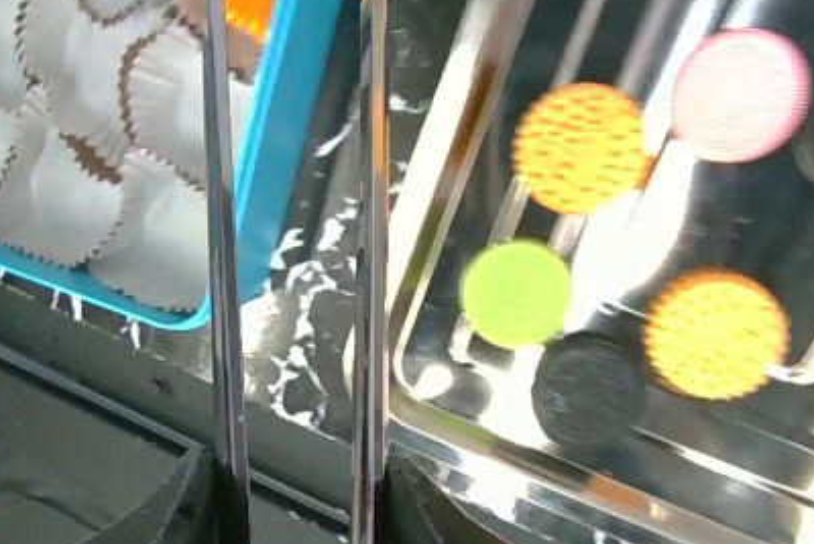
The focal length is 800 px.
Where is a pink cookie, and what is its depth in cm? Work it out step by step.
Location: (741, 92)
Endpoints: (737, 162), (745, 30)
Size in pixels = √((745 − 737)² + (162 − 30)²) = 132 px
True size ≈ 4.5 cm
Distance = focal length × true size / size in pixels = 800 × 4.5 / 132 = 27.3 cm
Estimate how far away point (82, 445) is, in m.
0.412
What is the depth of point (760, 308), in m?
0.291
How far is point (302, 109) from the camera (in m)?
0.325
